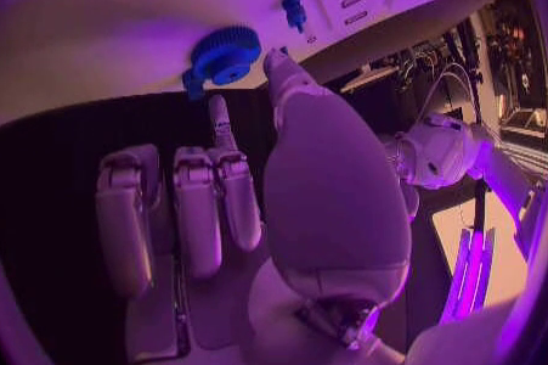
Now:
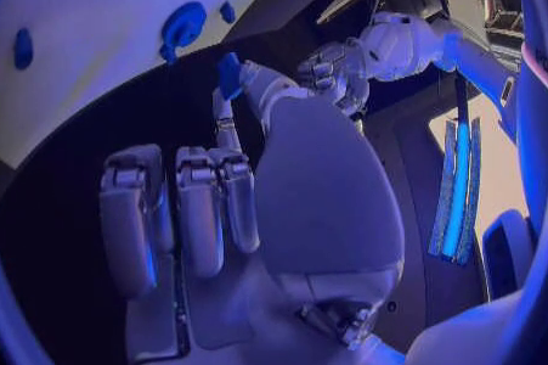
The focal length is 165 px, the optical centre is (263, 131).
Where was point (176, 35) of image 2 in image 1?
[213, 66]
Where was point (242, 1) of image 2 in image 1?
[298, 53]
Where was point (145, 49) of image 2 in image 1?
[162, 65]
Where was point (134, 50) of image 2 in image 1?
[145, 61]
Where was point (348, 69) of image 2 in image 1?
[400, 177]
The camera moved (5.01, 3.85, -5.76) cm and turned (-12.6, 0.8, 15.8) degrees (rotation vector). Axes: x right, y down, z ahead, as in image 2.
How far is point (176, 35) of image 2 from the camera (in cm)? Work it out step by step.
In image 1: (213, 66)
Lens distortion: too large to triangulate
Estimated depth ≈ 17.3 cm
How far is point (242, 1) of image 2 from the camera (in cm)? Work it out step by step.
In image 1: (298, 53)
Lens distortion: too large to triangulate
Estimated depth ≈ 24.6 cm
